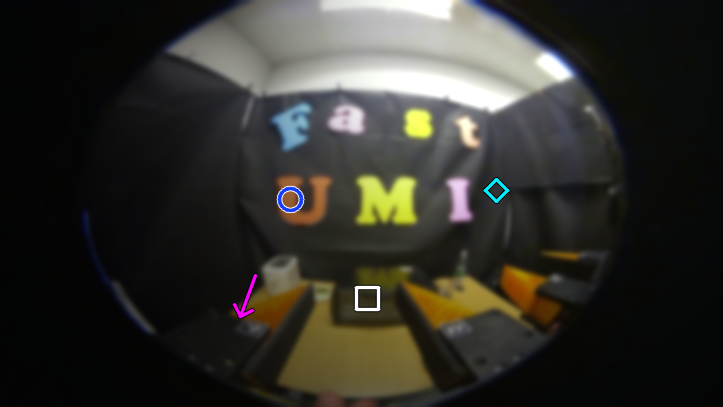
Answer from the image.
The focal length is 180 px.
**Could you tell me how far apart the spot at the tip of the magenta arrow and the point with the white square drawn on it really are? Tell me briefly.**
Looks like 46.5 centimeters.

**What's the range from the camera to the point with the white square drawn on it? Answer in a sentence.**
I'd say 46.4 centimeters.

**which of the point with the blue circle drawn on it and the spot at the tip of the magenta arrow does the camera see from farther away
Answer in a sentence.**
Probably the point with the blue circle drawn on it.

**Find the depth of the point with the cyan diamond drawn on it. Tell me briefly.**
About 95.3 centimeters.

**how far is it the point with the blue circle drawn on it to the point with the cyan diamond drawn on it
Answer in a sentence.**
That's roughly 129.6 centimeters.

